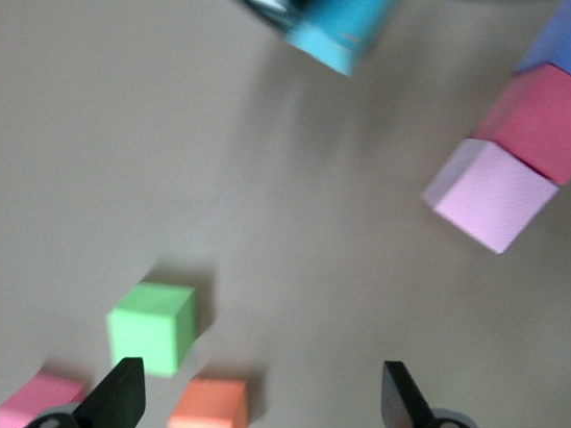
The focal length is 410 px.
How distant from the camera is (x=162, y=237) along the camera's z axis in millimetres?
395

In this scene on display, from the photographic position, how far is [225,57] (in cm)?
34.4

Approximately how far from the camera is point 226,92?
13.84 inches

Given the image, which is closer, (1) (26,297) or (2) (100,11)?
(2) (100,11)

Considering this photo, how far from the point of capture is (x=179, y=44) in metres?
0.346

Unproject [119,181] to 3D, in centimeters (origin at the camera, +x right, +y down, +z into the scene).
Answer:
(-15.8, -3.0, 38.5)

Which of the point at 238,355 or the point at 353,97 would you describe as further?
the point at 238,355

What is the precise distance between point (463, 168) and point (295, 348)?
0.237 meters

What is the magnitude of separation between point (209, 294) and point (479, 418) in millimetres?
304

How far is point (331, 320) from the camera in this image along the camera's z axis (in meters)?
0.395

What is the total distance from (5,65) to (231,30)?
212mm

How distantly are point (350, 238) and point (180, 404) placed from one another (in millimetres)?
240

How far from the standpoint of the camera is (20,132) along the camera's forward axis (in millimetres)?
386

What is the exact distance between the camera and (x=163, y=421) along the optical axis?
457 millimetres

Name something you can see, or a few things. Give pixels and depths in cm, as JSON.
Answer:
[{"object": "red block", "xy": [552, 120], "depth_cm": 27.6}, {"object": "held blue block", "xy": [333, 18], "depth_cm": 22.2}]

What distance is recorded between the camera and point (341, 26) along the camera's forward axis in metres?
0.223

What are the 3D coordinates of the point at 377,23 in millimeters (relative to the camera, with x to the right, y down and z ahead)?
(73, -151, 322)

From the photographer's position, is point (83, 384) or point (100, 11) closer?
point (100, 11)
